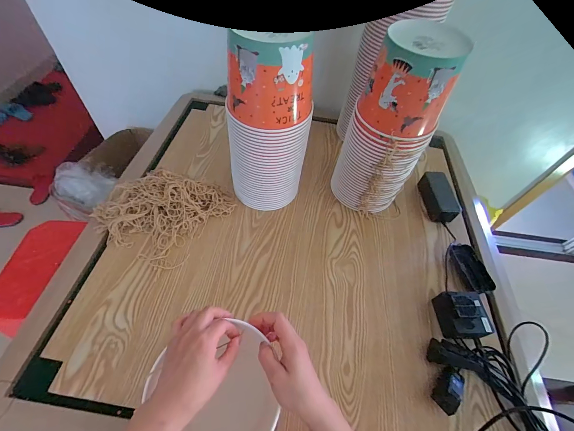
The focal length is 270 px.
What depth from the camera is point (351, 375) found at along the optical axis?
466 millimetres

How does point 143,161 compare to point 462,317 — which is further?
point 143,161

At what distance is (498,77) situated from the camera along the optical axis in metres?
1.25

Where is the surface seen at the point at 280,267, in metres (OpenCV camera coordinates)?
(-0.015, 0.111, 0.573)

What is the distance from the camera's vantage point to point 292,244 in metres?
0.61

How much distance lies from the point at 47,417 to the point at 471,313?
0.72 metres

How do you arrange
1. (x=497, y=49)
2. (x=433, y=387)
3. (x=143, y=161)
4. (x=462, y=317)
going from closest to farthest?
1. (x=433, y=387)
2. (x=462, y=317)
3. (x=143, y=161)
4. (x=497, y=49)

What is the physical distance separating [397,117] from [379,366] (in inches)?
17.28

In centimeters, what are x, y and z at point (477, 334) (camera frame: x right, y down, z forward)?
(34.1, 21.2, 48.4)

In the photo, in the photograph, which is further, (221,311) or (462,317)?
(462,317)

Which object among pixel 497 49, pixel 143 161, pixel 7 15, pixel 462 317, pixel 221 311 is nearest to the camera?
pixel 221 311

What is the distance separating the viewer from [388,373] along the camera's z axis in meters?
0.47

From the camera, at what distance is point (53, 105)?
2.06 m

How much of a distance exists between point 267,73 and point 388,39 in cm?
21.0

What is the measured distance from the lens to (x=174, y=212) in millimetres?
591

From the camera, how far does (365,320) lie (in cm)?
52.3

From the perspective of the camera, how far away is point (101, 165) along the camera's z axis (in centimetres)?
103.5

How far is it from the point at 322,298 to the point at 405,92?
39.8 centimetres

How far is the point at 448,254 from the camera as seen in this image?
60.4 centimetres

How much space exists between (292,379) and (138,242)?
0.43 meters

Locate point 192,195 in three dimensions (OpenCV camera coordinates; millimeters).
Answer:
(-214, -45, 604)

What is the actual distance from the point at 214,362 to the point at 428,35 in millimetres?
600

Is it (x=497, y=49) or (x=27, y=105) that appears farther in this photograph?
(x=27, y=105)
